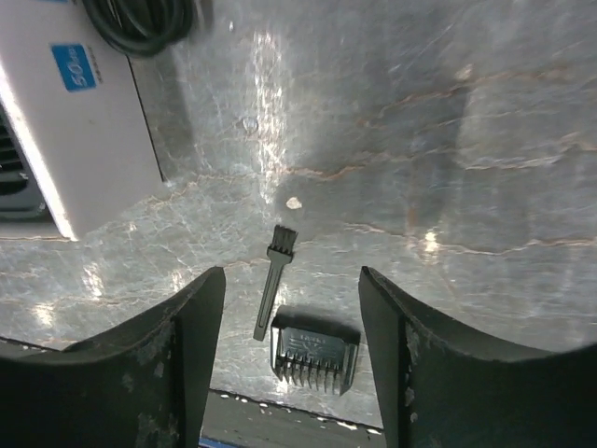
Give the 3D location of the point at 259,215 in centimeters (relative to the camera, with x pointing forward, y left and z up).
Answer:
(18.1, 1.8, 0.5)

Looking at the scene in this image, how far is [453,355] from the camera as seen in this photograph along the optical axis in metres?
0.063

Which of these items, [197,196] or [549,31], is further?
[197,196]

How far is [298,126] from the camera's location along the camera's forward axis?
15.6 centimetres

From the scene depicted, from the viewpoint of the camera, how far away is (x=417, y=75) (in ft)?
0.445

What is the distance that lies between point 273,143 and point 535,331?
15.1cm

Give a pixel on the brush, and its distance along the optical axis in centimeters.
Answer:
(270, 285), 19.7 centimeters

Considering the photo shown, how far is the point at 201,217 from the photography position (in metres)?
0.191

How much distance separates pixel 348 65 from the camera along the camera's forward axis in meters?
0.140

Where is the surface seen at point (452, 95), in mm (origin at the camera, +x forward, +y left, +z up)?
(136, -58, 48)

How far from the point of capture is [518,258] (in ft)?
0.517

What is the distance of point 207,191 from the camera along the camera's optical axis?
183 millimetres

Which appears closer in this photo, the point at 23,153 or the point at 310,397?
the point at 23,153

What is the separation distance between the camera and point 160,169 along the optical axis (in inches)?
7.22

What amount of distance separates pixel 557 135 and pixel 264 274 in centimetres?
14.4

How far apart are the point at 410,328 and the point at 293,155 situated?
9.9cm

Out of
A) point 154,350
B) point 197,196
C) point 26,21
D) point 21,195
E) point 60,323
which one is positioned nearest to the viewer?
point 154,350

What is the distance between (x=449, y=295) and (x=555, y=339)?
2.09 inches
